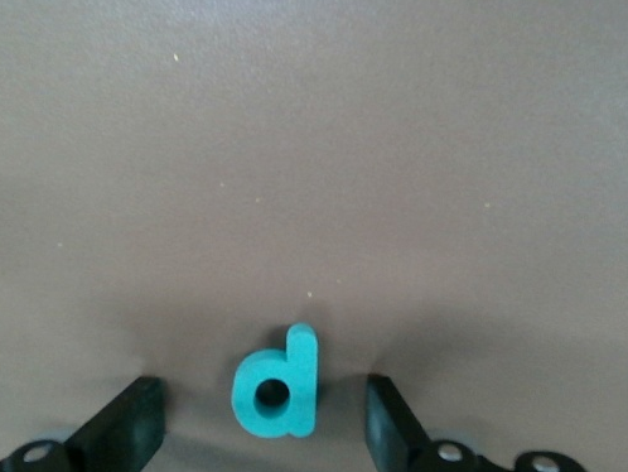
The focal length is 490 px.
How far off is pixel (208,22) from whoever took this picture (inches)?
Around 5.3 in.

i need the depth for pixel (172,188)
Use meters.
It's about 0.140 m away.

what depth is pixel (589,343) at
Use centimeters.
The depth is 15.2 cm.

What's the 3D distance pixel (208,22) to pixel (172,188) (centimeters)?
Around 4.8 cm.

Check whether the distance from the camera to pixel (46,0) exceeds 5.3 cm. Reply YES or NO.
YES

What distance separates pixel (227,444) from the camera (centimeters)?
That's 15.2 cm.

